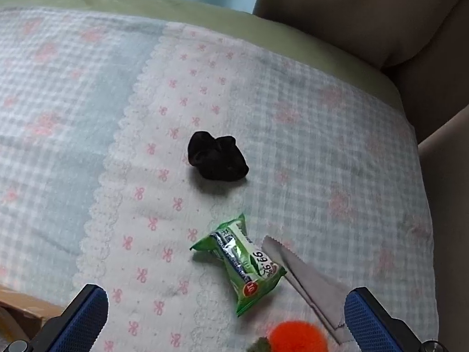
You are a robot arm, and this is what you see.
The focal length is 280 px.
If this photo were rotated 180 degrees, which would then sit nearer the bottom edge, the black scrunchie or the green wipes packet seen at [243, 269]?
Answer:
the black scrunchie
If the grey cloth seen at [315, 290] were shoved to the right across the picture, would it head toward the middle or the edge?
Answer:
the edge
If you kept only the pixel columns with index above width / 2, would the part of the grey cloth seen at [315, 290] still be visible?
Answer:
yes
